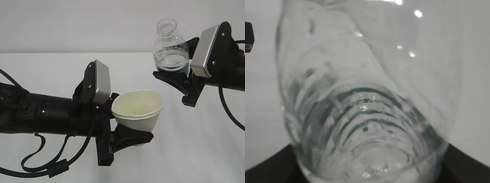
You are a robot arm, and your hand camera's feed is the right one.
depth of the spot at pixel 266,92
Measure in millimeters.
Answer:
Approx. 364 mm
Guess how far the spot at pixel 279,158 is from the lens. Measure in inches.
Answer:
Approx. 3.0 in
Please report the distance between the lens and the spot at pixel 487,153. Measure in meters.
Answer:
Approx. 0.429 m
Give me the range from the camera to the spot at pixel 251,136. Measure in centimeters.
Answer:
Approx. 29.9 cm
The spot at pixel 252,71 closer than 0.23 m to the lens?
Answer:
No
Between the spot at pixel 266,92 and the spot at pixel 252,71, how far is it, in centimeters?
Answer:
Approx. 4.9 cm
